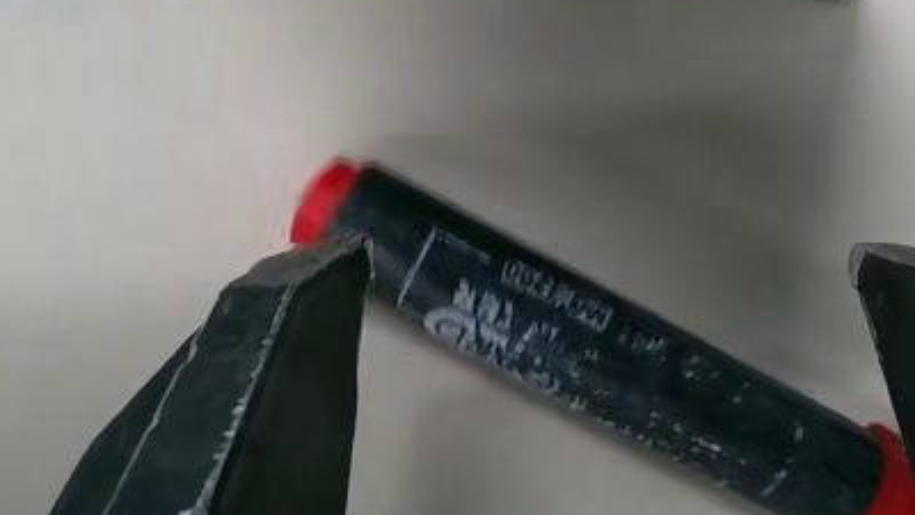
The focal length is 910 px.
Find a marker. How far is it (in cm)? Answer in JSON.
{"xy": [618, 367], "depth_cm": 13.7}
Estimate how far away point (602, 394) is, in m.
0.14
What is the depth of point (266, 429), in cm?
6.6
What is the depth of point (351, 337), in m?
0.10
